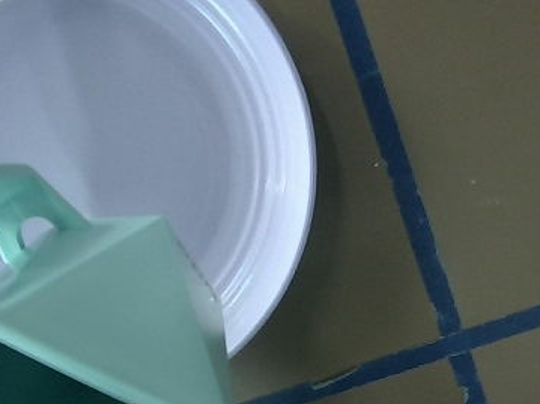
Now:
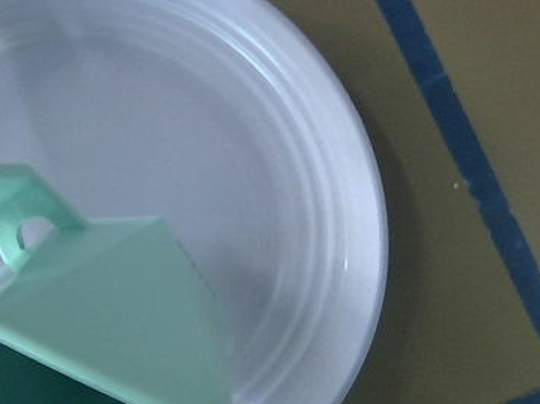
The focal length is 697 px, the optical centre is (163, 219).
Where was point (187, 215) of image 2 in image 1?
[154, 160]
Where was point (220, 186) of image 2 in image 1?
[185, 139]
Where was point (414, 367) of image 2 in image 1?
[325, 314]
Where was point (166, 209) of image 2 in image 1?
[137, 152]
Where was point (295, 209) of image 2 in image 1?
[245, 166]
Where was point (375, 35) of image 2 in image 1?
[327, 31]
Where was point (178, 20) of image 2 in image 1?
out of view
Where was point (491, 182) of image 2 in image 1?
[405, 165]
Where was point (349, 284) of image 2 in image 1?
[280, 231]
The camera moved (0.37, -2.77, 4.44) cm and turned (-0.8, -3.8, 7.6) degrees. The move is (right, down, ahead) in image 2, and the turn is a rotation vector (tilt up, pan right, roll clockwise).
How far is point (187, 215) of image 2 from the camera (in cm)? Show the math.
Match in image 1: (154, 160)
Lens distortion: small
With the camera's turn undone = (154, 160) rotated by (0.8, 3.8, -7.6) degrees = (192, 149)
Disparity in y = 149 - 215 = -66 px
Pixels from centre = 149 - 219 = -70 px
Depth = (focal length * move down - pixels from centre * move ahead) / disparity = (697 * (-2.77) - (-70) * 4.44) / (-66) = (-1930.69 - (-310.8)) / (-66) = -1619.89 / (-66) = 24.5 cm
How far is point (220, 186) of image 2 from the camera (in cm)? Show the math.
Match in image 1: (185, 139)
Lens distortion: small
With the camera's turn undone = (185, 139) rotated by (0.8, 3.8, -7.6) degrees = (220, 124)
Disparity in y = 124 - 186 = -62 px
Pixels from centre = 124 - 219 = -95 px
Depth = (focal length * move down - pixels from centre * move ahead) / disparity = (697 * (-2.77) - (-95) * 4.44) / (-62) = (-1930.69 - (-421.8)) / (-62) = -1508.89 / (-62) = 24.3 cm
